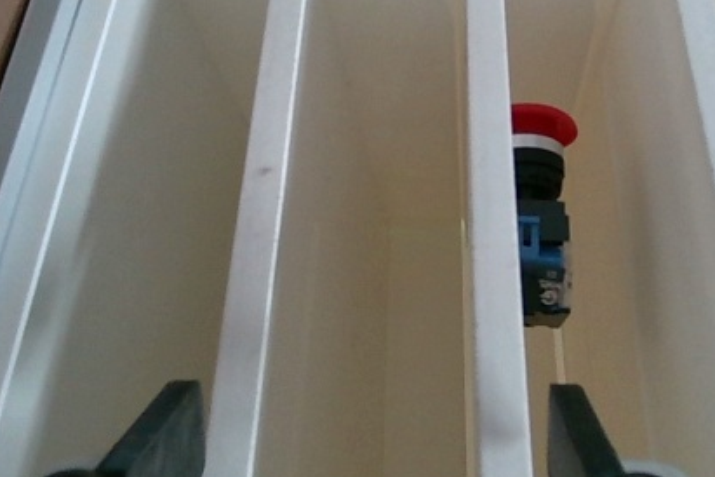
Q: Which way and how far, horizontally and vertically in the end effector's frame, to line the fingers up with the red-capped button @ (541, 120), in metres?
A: right: 0.056 / up: 0.074
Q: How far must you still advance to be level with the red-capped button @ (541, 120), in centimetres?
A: 9.2
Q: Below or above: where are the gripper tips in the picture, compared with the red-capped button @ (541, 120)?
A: below
